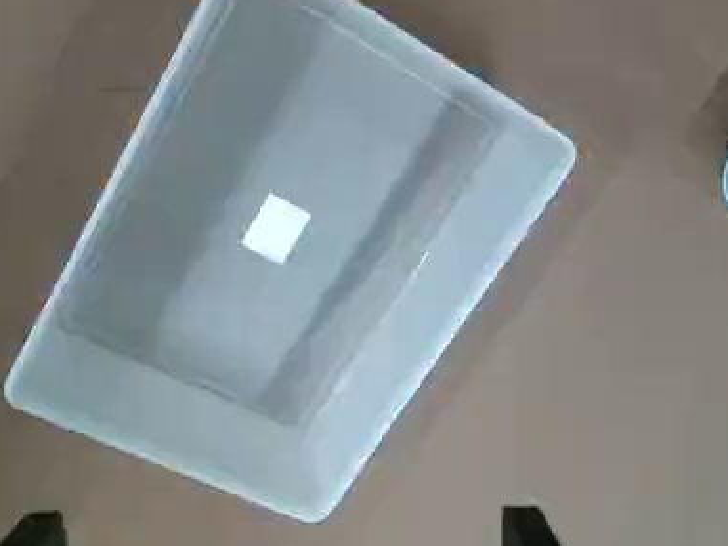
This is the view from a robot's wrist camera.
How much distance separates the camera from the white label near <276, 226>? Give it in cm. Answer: approximately 55 cm
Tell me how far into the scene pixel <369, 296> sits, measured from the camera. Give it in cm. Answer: approximately 59 cm
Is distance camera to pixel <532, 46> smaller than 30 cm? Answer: nope
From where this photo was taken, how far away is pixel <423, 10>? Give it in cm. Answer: approximately 51 cm
